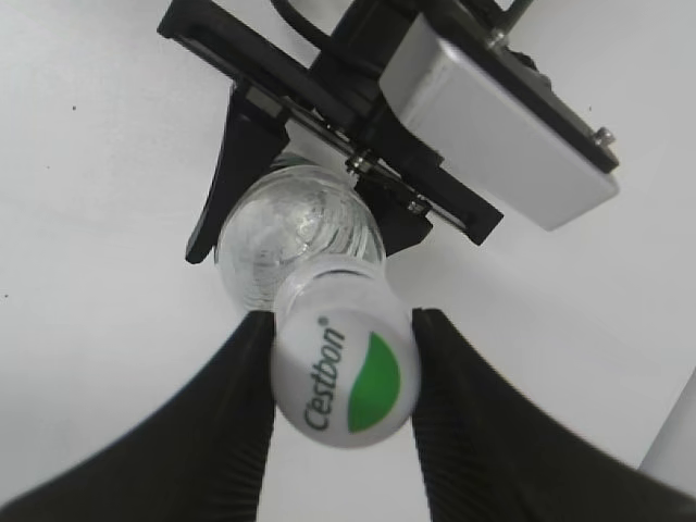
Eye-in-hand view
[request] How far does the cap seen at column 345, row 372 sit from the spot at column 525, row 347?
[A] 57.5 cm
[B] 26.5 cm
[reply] [B] 26.5 cm
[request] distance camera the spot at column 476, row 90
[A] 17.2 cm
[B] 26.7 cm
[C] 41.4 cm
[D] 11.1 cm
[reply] [D] 11.1 cm
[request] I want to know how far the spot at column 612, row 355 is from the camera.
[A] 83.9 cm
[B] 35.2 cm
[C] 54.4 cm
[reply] [B] 35.2 cm
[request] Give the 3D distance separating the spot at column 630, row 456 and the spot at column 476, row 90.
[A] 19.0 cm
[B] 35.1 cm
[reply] [B] 35.1 cm
